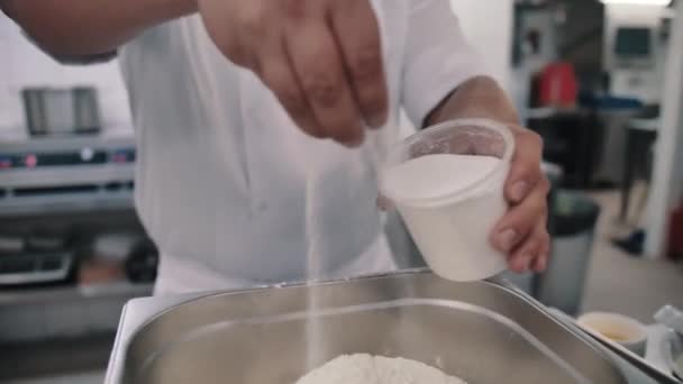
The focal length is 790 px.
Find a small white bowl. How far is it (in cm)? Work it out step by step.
Position in the image: (617, 329)
Opposite edges: (582, 316), (646, 341)
Apparent size = sqrt((646 - 582)^2 + (341 - 316)^2) = 69 px
Actual size ≈ 9.2 cm
Depth = focal length * actual size / apparent size = 790 * 9.2 / 69 = 105.3 cm
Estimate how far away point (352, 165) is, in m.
1.140
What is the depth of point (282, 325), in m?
0.891
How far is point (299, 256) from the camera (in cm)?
114.0
